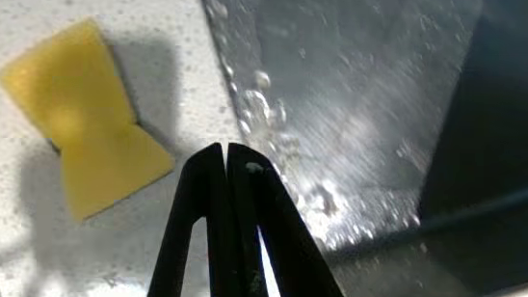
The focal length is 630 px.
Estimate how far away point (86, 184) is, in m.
0.340
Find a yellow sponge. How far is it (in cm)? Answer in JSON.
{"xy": [62, 83], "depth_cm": 33.7}
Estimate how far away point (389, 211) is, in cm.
56.5
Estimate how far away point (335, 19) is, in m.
0.586
